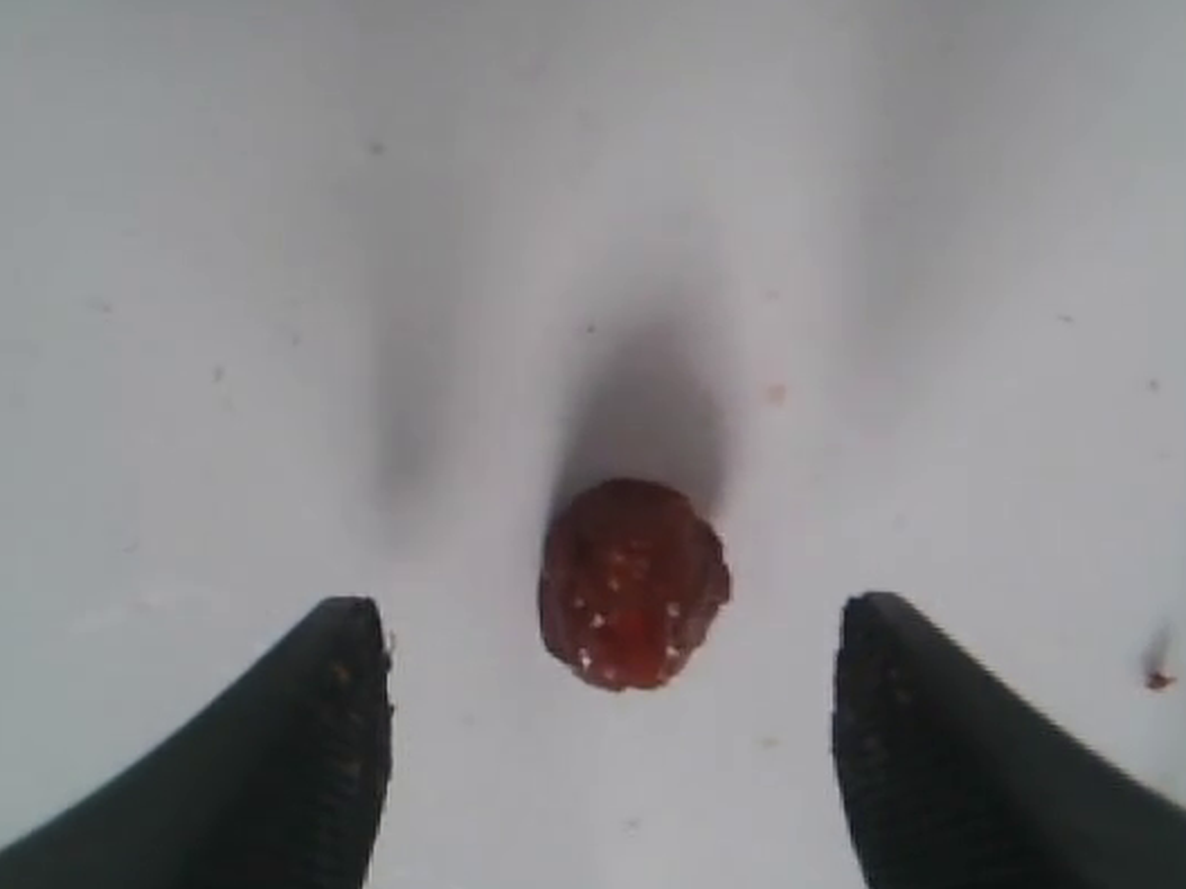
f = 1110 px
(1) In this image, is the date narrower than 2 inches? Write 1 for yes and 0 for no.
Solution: 1
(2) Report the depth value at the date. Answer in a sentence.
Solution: The picture puts the date at a depth of 4.8 inches.
